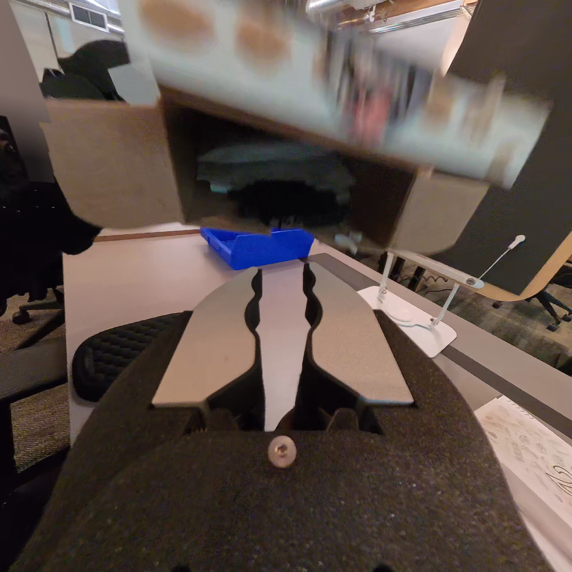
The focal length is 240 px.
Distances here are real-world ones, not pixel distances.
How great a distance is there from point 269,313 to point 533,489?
41.9 cm

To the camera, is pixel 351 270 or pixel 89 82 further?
pixel 351 270

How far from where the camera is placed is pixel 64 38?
4301 mm

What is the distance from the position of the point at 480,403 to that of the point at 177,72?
53.4 centimetres

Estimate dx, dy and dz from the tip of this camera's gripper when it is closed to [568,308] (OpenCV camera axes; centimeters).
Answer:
(249.0, 20.8, 197.2)

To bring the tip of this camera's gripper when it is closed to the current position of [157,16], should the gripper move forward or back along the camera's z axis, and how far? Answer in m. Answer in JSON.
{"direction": "back", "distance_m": 0.070}

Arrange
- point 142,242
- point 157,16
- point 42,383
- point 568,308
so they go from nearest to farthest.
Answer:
1. point 157,16
2. point 42,383
3. point 142,242
4. point 568,308

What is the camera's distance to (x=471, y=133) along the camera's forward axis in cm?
8.8

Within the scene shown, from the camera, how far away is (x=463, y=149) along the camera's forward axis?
0.10 m

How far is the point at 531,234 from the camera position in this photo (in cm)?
35.8

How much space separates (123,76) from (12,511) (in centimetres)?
45.1

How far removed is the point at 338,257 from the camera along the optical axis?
0.82 metres

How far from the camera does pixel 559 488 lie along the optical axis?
0.885ft

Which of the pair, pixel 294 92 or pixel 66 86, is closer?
pixel 294 92

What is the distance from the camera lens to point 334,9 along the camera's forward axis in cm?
362.2

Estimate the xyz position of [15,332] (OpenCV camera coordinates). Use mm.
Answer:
(-1324, 225, 1173)

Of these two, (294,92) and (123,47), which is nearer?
(294,92)

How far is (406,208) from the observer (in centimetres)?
14.2

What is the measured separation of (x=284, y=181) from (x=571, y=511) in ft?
1.42

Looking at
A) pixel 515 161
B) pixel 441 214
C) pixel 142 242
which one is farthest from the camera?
pixel 142 242

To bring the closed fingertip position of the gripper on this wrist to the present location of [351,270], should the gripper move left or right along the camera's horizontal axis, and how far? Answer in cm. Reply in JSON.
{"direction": "right", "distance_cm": 20.5}

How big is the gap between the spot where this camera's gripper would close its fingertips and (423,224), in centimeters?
9.2

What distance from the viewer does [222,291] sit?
0.10m

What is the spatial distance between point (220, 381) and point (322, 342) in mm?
34

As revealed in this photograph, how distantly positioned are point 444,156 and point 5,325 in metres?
1.85

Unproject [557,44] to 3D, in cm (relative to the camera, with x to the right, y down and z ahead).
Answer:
(38.8, -34.4, 34.3)

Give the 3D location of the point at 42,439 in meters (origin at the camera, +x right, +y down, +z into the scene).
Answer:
(-0.843, 0.530, 0.830)
